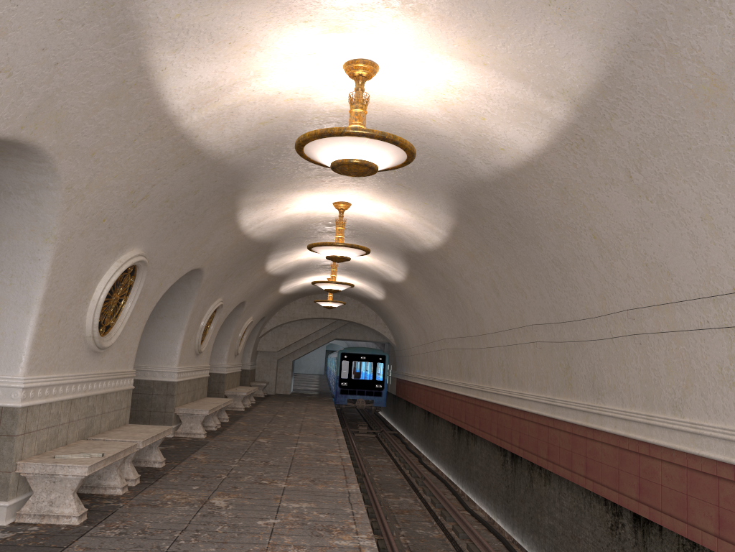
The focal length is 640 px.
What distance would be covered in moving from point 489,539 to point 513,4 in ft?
26.5

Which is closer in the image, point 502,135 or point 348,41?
point 348,41

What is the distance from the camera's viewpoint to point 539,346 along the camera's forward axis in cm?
864

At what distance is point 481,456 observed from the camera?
39.3 feet

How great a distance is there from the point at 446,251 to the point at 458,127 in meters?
4.50

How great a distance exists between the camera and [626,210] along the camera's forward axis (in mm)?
5303

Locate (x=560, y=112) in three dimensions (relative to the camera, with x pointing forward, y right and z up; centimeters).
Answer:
(501, 152, 128)

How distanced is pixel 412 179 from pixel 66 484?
5167 mm

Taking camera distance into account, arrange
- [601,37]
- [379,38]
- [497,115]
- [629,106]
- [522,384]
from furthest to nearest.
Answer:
[522,384] > [497,115] > [379,38] > [629,106] > [601,37]

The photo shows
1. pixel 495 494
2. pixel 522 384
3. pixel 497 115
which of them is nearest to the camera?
pixel 497 115

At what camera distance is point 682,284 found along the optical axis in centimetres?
504

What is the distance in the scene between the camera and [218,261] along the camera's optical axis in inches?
426

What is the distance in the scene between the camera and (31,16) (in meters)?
3.40

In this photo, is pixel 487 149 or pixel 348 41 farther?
pixel 487 149

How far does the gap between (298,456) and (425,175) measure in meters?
4.93

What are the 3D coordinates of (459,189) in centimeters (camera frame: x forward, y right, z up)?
(777, 113, 106)

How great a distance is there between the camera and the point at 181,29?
429 centimetres

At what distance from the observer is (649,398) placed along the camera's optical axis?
19.1 ft

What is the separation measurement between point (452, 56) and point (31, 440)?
4946 millimetres

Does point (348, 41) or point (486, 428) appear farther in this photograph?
point (486, 428)

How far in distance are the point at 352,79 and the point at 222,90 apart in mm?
1131

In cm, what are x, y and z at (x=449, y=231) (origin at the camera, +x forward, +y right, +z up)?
(951, 123, 67)

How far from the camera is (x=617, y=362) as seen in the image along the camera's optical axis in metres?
6.41
